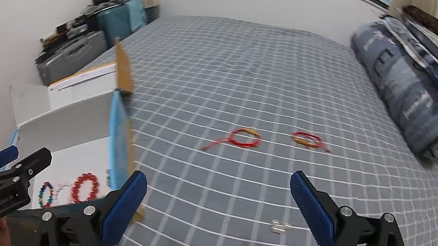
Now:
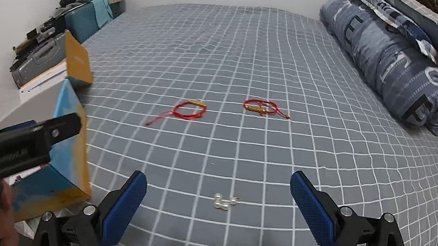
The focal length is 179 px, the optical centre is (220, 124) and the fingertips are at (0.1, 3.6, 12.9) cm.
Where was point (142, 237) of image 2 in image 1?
out of view
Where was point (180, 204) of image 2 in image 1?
[240, 228]
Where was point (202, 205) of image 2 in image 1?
[261, 229]
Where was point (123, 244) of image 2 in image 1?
out of view
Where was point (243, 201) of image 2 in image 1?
[296, 227]
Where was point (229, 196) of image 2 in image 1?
[283, 222]
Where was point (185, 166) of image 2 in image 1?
[245, 194]
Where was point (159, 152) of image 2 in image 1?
[219, 179]
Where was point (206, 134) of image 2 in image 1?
[262, 164]
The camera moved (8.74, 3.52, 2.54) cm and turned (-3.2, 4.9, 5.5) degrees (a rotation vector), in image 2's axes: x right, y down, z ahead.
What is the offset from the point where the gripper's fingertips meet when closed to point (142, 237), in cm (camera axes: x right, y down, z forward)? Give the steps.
Match in image 1: out of view, so can't triangulate
Depth ~ 19.7 cm
Right of the camera ~ -11.0 cm
Down from the camera ~ 16.0 cm
Offset = (right, down, depth) - fingertips = (-11.0, 16.0, 19.7) - (0.1, 3.6, 12.9) = (-11.1, 12.4, 6.8) cm
Between the fingers? no
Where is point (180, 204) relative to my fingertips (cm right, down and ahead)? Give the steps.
Match in image 1: (240, 228)
Lens distortion: too large to triangulate
Depth ~ 23.9 cm
Right of the camera ~ -5.9 cm
Down from the camera ~ 11.8 cm
Offset = (right, down, depth) - fingertips = (-5.9, 11.8, 23.9) - (0.1, 3.6, 12.9) = (-6.0, 8.2, 11.0) cm
Between the fingers? no
